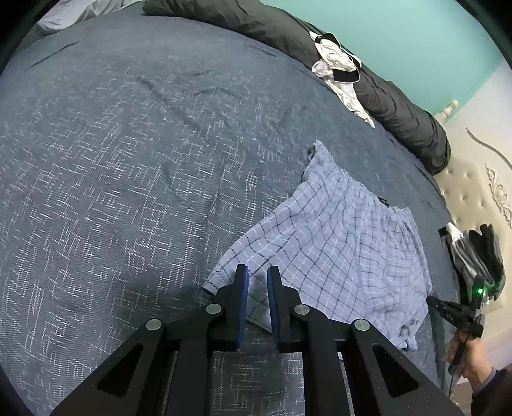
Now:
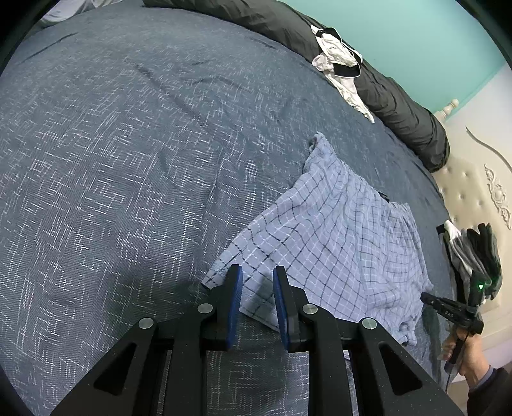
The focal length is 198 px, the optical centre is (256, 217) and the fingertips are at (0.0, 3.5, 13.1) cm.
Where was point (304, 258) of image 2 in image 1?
[300, 262]
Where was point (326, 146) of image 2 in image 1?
[324, 154]
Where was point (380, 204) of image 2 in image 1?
[380, 209]
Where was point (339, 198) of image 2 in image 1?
[337, 205]
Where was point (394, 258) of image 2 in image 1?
[394, 262]
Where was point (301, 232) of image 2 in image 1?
[299, 238]
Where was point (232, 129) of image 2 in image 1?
[232, 141]
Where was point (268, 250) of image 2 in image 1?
[267, 255]
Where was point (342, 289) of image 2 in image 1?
[339, 293]
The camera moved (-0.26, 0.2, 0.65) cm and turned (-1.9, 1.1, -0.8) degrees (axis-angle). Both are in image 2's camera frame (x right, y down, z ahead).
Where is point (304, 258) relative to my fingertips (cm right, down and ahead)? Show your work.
In image 1: (300, 262)
Lens distortion: small
Corrected for the turn = (300, 262) rotated by (1.9, -1.1, 0.8) degrees = (295, 256)
Disparity in x = 295 - 304 = -9 px, too small to triangulate
Depth ≈ 14.9 cm
Right of the camera = (x - centre x) × depth / focal length = (304 - 256) × 14.9 / 198 = 3.6 cm
Down from the camera = (y - centre y) × depth / focal length = (258 - 217) × 14.9 / 198 = 3.1 cm
From the fingertips = (right, down, depth) - fingertips = (3.6, 3.1, 14.9) - (0.0, 3.5, 13.1) = (3.6, -0.4, 1.8) cm
Between the fingers? no
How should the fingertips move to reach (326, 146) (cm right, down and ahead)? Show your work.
In image 1: (324, 154)
Lens distortion: small
Corrected for the turn = (324, 154) rotated by (1.9, -1.1, 0.8) degrees = (321, 148)
Disparity in x = 321 - 326 = -5 px, too small to triangulate
Depth ≈ 23.0 cm
Right of the camera ≈ 8.9 cm
Down from the camera ≈ -9.1 cm
From the fingertips = (right, down, depth) - fingertips = (8.9, -9.1, 23.0) - (0.0, 3.5, 13.1) = (8.9, -12.6, 9.9) cm
Between the fingers? no
